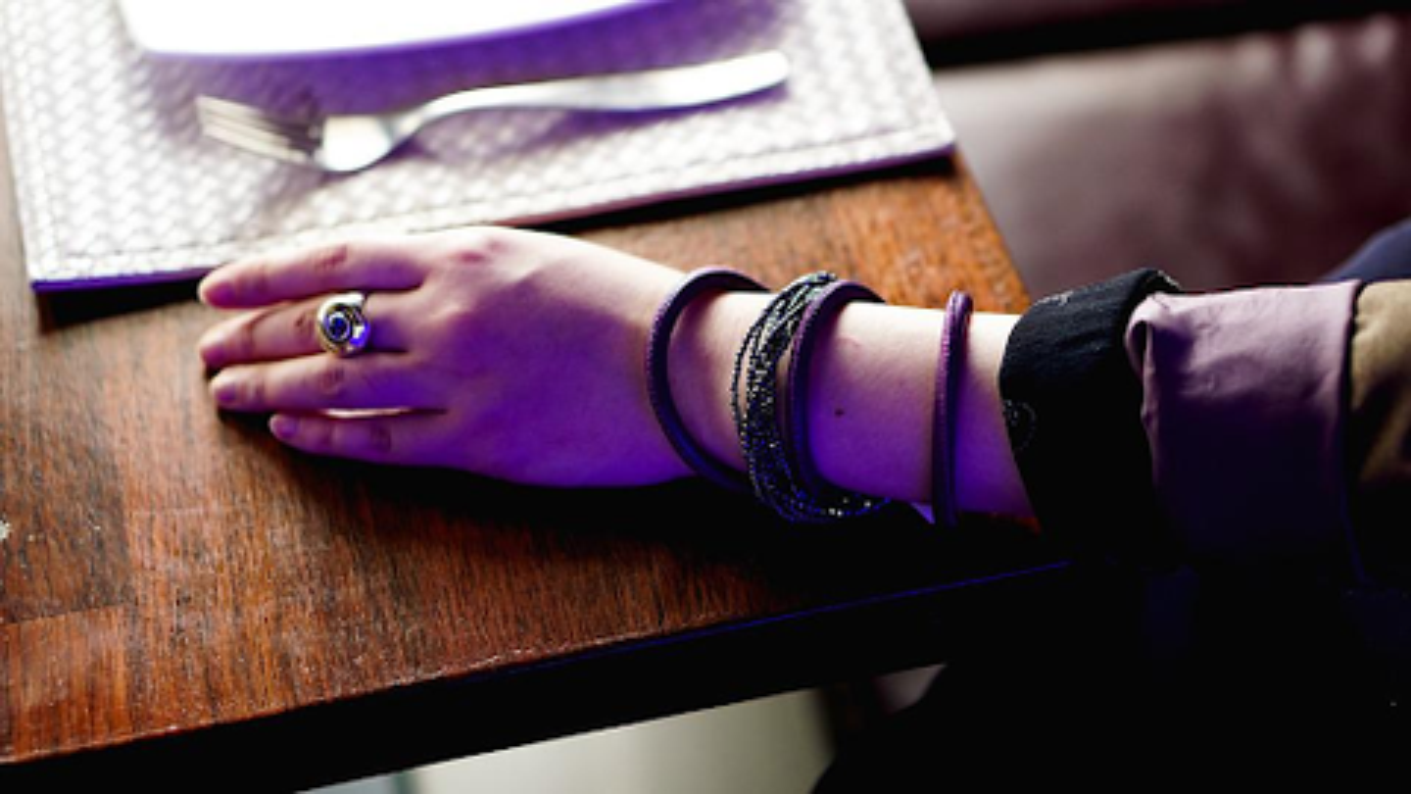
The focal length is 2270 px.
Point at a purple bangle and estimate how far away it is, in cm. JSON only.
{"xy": [948, 407], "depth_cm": 67.3}
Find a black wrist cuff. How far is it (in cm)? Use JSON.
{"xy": [1086, 421], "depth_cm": 64.8}
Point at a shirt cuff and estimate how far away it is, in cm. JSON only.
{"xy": [1250, 421], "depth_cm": 63.2}
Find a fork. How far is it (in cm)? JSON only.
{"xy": [410, 122], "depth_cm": 77.1}
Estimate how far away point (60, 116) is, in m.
0.773
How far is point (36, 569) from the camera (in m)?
0.675
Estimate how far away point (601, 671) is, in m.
0.669
